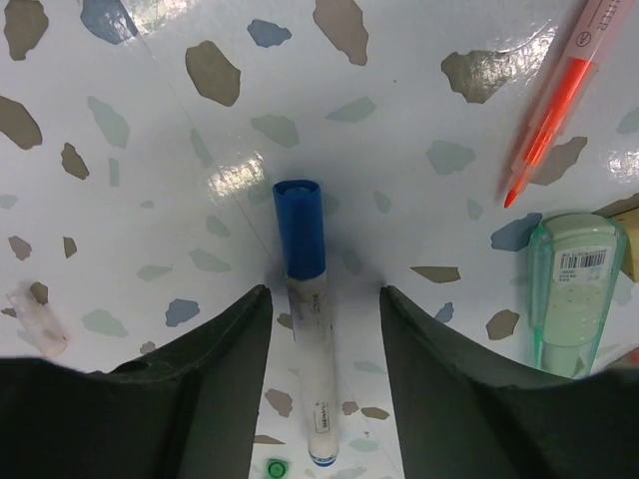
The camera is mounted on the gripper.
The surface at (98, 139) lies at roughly 13cm from the camera.
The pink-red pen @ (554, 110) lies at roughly 11cm from the camera.
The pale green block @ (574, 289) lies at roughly 13cm from the camera.
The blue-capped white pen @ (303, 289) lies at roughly 14cm from the camera.
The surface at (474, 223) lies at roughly 14cm from the camera.
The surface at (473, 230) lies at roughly 14cm from the camera.
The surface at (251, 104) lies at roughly 12cm from the camera.
